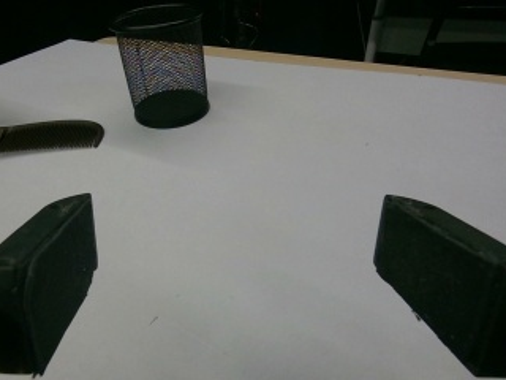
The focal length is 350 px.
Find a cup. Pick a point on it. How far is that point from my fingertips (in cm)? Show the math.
Where the fingertips would meet: pixel (232, 209), depth ≈ 11.2 cm
Cup: pixel (165, 67), depth ≈ 31.2 cm
Ahead = object depth - fingertip depth = 31.2 - 11.2 = 20.0 cm
Right of the fingertips ≈ -4.5 cm
Down from the fingertips ≈ -11.7 cm
Distance = sqrt(ahead^2 + right^2 + down^2) = sqrt(20.0^2 + (-4.5)^2 + (-11.7)^2) = 23.6 cm
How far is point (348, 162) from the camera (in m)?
0.279
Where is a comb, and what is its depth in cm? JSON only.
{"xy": [49, 135], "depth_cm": 35.5}
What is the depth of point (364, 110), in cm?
34.3
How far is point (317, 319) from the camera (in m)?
0.178
